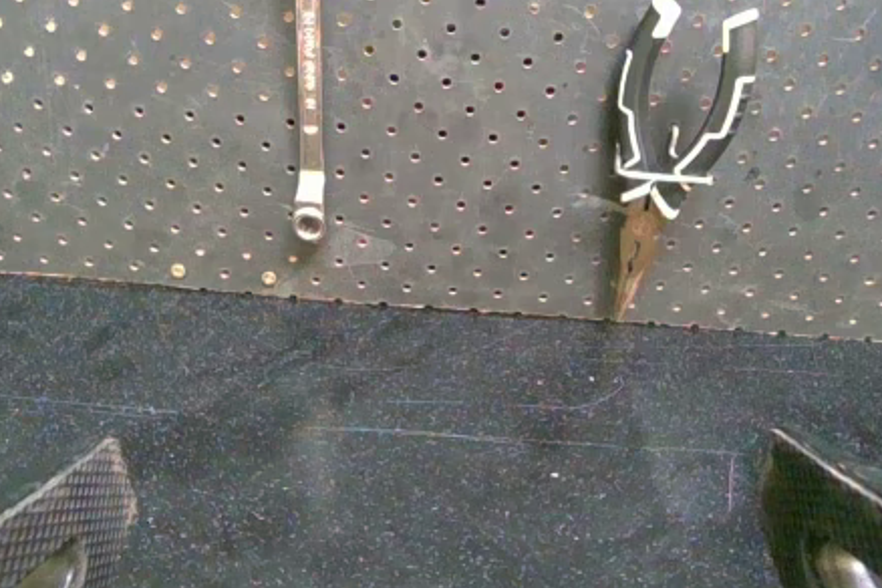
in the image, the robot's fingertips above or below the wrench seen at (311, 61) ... below
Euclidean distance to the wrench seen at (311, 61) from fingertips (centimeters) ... 25.1
